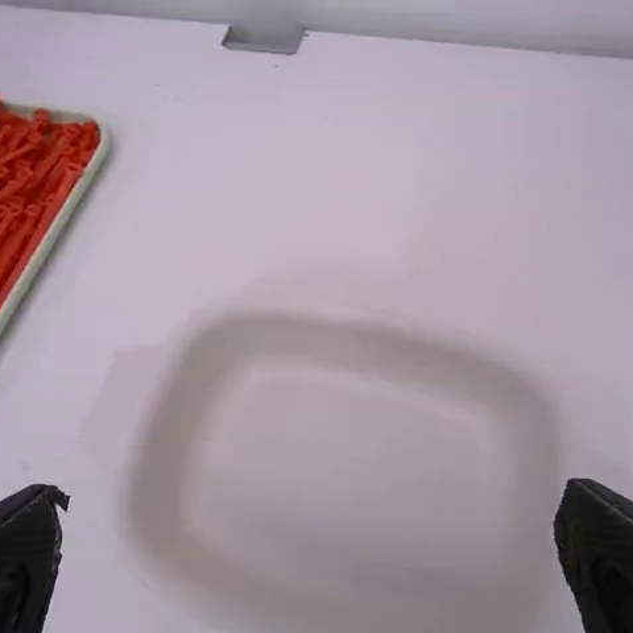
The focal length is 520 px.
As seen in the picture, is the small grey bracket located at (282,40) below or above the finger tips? Above.
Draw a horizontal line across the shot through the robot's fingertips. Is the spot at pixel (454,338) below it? No.
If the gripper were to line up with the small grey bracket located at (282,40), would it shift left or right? Left.
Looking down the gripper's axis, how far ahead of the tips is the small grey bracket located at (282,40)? Around 16.5 in.
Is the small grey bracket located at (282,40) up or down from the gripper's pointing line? Up.
